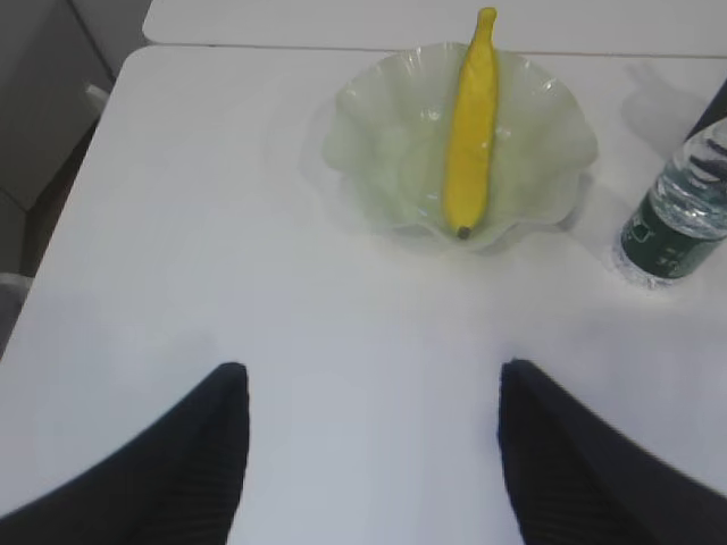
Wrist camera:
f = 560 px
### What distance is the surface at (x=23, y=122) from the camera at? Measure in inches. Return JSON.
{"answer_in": 47.1}

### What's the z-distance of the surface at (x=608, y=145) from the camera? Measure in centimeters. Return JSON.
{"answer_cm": 51.8}

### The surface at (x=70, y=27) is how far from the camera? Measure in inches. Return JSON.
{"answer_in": 49.5}

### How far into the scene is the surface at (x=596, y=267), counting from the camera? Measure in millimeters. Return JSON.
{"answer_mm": 451}

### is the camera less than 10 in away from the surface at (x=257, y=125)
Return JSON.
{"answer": false}

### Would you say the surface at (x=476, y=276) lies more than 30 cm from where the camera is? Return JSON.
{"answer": true}

